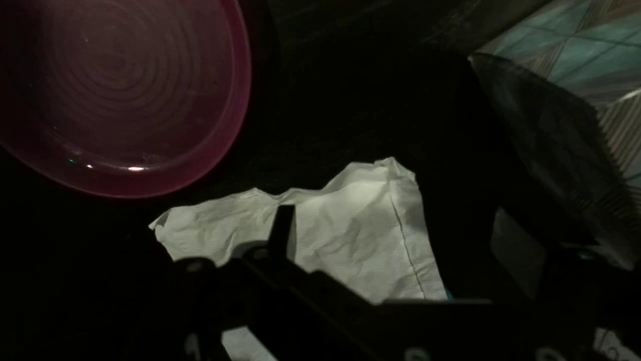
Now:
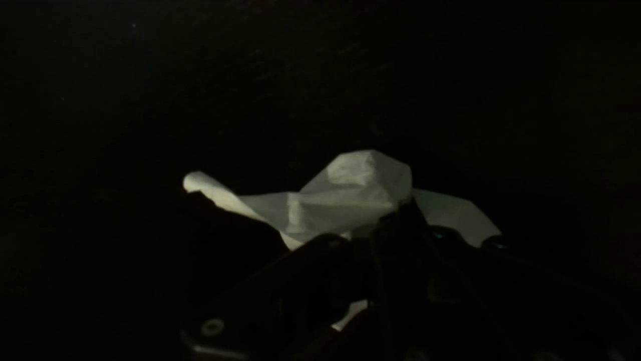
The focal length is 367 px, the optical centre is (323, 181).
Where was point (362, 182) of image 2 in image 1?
moved
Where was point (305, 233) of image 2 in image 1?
moved
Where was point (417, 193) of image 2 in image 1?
moved
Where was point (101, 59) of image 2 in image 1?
[99, 251]
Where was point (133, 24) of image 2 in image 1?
[128, 234]
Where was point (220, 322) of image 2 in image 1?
on the gripper
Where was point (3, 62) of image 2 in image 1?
[20, 250]
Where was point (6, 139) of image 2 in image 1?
out of view
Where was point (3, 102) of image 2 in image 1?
[6, 273]
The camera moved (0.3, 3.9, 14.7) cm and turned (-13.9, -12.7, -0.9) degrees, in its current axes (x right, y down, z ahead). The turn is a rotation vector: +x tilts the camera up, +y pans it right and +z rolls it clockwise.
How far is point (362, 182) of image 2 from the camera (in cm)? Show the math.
In image 1: it moved, so can't triangulate
Depth ~ 15.6 cm
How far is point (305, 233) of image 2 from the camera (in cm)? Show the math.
In image 1: it moved, so can't triangulate
Depth ~ 15.0 cm
